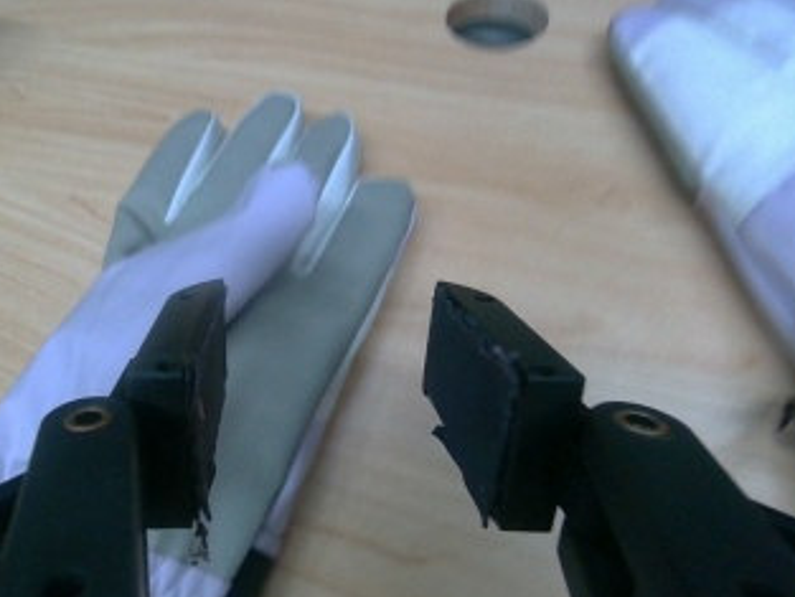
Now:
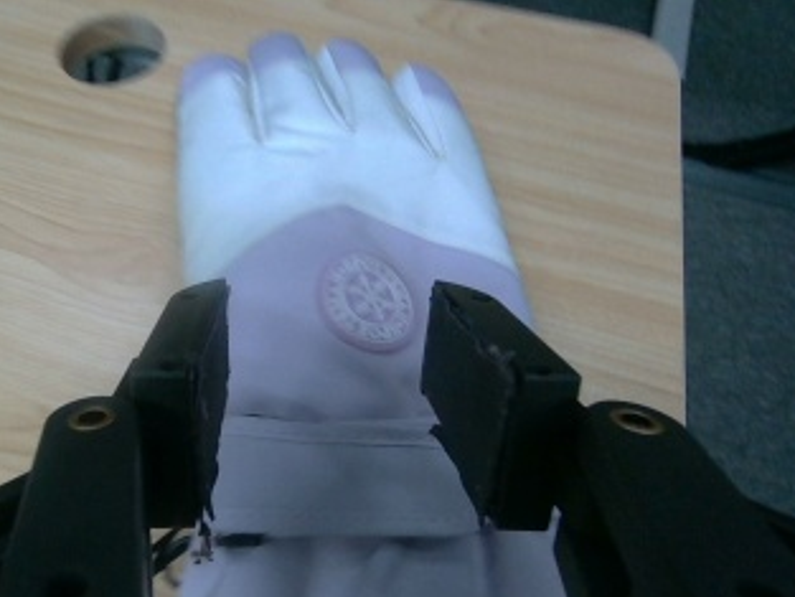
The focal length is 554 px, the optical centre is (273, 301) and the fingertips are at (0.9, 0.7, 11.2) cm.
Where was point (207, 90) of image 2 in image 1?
[662, 34]
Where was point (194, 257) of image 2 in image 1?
[719, 180]
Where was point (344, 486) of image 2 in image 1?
out of view
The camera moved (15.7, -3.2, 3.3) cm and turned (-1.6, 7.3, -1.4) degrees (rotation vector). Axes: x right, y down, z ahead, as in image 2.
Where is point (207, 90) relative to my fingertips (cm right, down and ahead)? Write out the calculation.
Match in image 1: (662, 34)
Lens distortion: small
With the camera's turn undone = (662, 34) rotated by (1.6, -7.3, 1.4) degrees = (575, 44)
Parallax in x = 575 − 207 = 368 px
Pixels from centre = 575 − 273 = 302 px
Depth = (focal length × move right − pixels from centre × move ahead) / parallax = (554 × 15.7 − 302 × 3.3) / 368 = (8697.8 − 996.6) / 368 = 7701.2 / 368 = 20.9 cm
Right of the camera = (x − centre x) × depth / focal length = (207 − 273) × 20.9 / 554 = -2.5 cm
Down from the camera = (y − centre y) × depth / focal length = (90 − 301) × 20.9 / 554 = -8.0 cm
Offset = (right, down, depth) − fingertips = (-2.5, -8.0, 20.9) − (0.9, 0.7, 11.2) = (-3.4, -8.7, 9.7) cm
Between the fingers? no
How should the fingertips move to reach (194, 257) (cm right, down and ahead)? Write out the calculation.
Match in image 1: (719, 180)
Lens distortion: small
With the camera's turn undone = (719, 180) rotated by (1.6, -7.3, 1.4) degrees = (618, 184)
Parallax in x = 618 − 194 = 424 px
Pixels from centre = 618 − 273 = 345 px
Depth = (focal length × move right − pixels from centre × move ahead) / parallax = (554 × 15.7 − 345 × 3.3) / 424 = (8697.8 − 1138.5) / 424 = 7559.3 / 424 = 17.8 cm
Right of the camera = (x − centre x) × depth / focal length = (194 − 273) × 17.8 / 554 = -2.5 cm
Down from the camera = (y − centre y) × depth / focal length = (257 − 301) × 17.8 / 554 = -1.4 cm
Offset = (right, down, depth) − fingertips = (-2.5, -1.4, 17.8) − (0.9, 0.7, 11.2) = (-3.4, -2.1, 6.6) cm
Between the fingers? no
